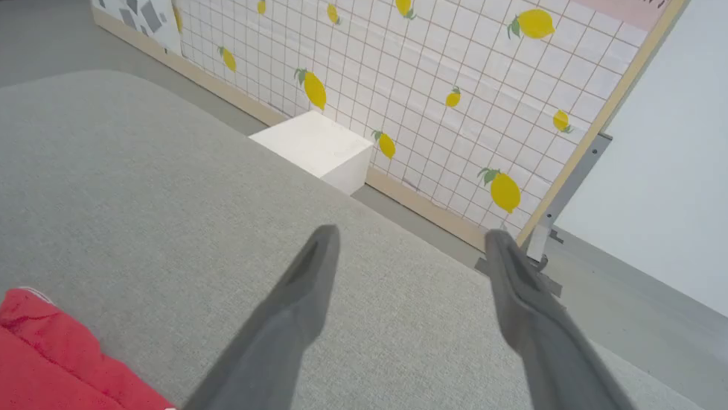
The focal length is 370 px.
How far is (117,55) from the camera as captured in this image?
56.54 inches

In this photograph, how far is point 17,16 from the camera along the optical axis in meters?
1.556

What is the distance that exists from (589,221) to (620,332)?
293 mm

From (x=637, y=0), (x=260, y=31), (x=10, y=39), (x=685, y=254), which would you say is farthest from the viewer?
(x=10, y=39)

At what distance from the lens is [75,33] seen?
1.516 meters

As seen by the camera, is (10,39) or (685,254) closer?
(685,254)

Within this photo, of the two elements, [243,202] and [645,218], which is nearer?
[243,202]

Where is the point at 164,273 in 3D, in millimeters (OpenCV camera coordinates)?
(-182, 63, 352)

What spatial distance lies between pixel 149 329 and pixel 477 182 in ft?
2.514

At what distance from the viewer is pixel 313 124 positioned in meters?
1.050

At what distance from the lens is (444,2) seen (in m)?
0.745

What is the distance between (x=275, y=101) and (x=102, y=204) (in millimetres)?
836

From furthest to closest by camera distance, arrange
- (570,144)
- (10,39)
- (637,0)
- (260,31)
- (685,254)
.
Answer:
(10,39), (260,31), (685,254), (570,144), (637,0)

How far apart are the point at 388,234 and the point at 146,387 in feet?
0.930

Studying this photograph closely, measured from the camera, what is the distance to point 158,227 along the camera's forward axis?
39.1 cm

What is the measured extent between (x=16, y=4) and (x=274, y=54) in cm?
143.3

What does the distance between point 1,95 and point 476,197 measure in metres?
0.898

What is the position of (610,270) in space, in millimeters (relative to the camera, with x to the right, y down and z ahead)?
(710, 191, 994)

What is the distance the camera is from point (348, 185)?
1.029 metres

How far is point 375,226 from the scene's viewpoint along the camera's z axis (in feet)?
1.551

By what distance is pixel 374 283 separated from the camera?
1.292 ft

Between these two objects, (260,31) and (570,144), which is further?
(260,31)

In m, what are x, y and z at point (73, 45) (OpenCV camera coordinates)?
(-1.096, -0.604, 1.444)
